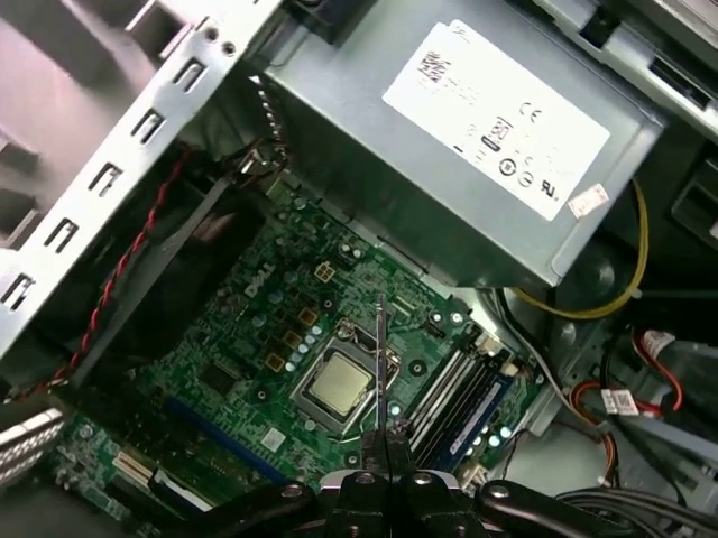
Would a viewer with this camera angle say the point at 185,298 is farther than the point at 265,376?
No

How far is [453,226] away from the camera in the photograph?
0.594 ft

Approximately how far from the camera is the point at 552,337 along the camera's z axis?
0.323m

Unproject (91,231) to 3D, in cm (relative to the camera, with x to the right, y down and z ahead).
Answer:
(-8.5, -1.4, 14.1)

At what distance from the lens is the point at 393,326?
11.96 inches

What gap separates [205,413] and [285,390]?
0.179 ft

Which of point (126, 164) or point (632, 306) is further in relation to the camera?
point (632, 306)

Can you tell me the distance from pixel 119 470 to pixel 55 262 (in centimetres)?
20.7

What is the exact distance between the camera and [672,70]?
0.161 metres

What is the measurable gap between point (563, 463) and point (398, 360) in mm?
151

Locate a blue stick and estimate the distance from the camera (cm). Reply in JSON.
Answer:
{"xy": [481, 414], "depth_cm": 28.7}

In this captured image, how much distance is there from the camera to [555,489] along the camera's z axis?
32.4cm

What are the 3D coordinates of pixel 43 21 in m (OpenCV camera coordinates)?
(-0.180, -0.145, 0.252)

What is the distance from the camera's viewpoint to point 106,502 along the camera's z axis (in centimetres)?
28.7

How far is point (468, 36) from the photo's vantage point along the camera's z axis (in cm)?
16.6

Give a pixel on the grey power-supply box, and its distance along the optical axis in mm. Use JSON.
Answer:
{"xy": [471, 147], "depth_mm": 165}

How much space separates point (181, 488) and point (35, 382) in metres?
0.092

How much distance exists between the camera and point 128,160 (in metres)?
0.142

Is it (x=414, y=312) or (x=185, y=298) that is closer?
(x=185, y=298)
